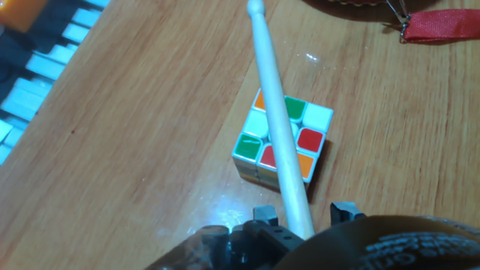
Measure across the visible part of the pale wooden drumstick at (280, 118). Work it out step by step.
Real size: about 1.4 cm
Edge pixels: (267, 121), (288, 117)
Size in pixels = sqrt((288 - 267)^2 + (121 - 117)^2) = 21 px
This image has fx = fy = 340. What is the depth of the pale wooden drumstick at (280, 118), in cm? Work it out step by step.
Depth = focal length * real size / size in pixels = 340 * 1.4 / 21 = 22.7 cm
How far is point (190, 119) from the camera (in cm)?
29.9
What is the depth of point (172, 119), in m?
0.30
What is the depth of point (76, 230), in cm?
27.2
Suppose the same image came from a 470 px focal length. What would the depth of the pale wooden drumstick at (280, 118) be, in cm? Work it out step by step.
Depth = focal length * real size / size in pixels = 470 * 1.4 / 21 = 31.3 cm
